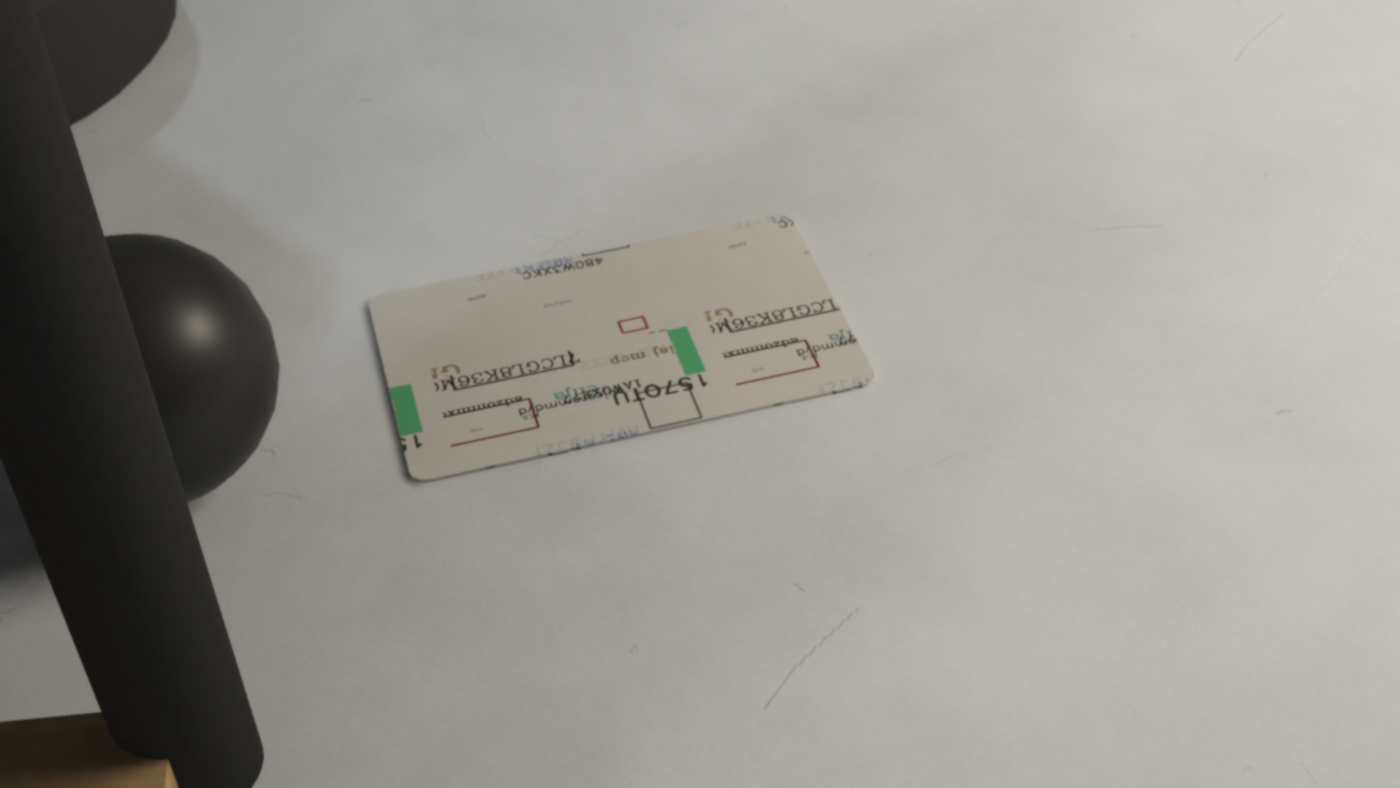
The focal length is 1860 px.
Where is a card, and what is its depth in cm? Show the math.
Location: (610, 346)
Edges: (389, 391), (831, 295)
Apparent size = √((831 − 389)² + (391 − 295)²) = 452 px
True size ≈ 8.6 cm
Depth = focal length × true size ÷ apparent size = 1860 × 8.6 ÷ 452 = 35.4 cm
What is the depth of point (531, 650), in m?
0.295
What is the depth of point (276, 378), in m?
0.314
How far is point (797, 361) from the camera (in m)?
0.344
